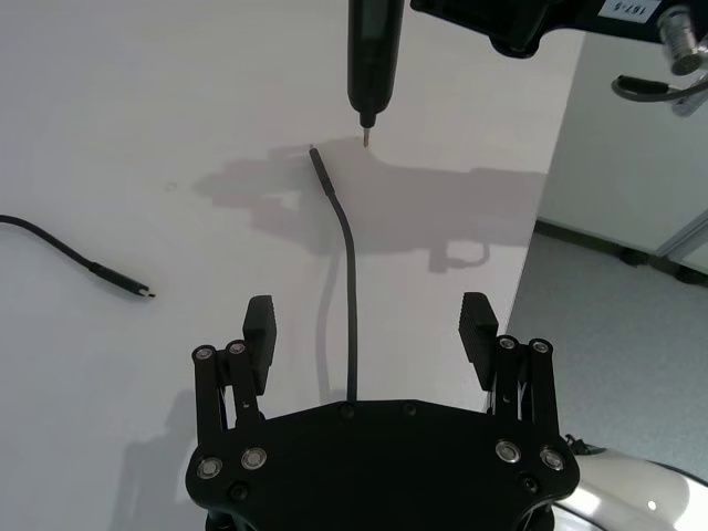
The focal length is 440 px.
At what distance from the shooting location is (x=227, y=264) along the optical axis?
266 mm

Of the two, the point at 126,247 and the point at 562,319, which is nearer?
the point at 126,247

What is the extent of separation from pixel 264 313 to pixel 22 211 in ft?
0.724

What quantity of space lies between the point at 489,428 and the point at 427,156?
0.239m

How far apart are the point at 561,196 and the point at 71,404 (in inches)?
48.71

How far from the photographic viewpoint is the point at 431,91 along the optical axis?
34.9 centimetres

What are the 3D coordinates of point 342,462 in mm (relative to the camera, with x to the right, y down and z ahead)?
(-3, 46, 102)

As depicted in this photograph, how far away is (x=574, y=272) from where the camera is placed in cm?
127.9

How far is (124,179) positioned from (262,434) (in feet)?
0.813

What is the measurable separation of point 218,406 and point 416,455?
6.4 centimetres

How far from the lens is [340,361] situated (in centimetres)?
24.2

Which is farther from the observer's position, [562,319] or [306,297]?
[562,319]

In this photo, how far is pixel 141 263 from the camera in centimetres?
26.4

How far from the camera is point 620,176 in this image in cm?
107.5

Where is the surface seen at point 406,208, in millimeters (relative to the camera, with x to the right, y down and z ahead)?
(36, -39, 293)

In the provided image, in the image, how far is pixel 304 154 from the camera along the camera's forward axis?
311mm

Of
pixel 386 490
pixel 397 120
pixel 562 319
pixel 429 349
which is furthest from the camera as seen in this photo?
pixel 562 319

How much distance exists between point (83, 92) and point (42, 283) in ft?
0.559

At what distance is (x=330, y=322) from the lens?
0.252 m

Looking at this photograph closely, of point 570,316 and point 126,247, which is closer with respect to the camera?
point 126,247

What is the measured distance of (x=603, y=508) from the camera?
25.19 inches

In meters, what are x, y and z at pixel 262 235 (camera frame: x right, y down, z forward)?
(-0.058, -0.020, 0.278)

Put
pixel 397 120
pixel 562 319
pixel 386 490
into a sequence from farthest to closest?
pixel 562 319 > pixel 397 120 > pixel 386 490
